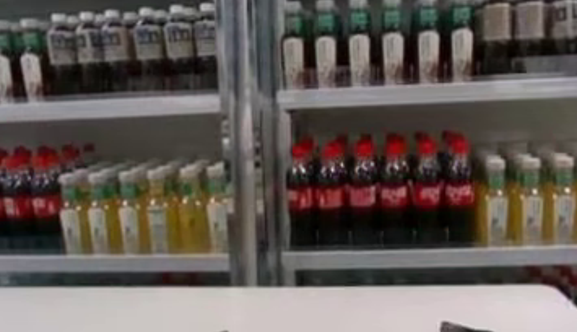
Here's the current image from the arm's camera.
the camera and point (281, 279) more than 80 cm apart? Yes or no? Yes
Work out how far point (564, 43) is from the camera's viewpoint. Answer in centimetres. About 113.4 cm.
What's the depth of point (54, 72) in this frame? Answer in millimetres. Approximately 1336 mm.
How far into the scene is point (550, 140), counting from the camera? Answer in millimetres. That's 1442 mm.
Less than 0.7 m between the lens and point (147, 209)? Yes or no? No
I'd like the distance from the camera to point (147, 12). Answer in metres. Roughly 1.292 m.
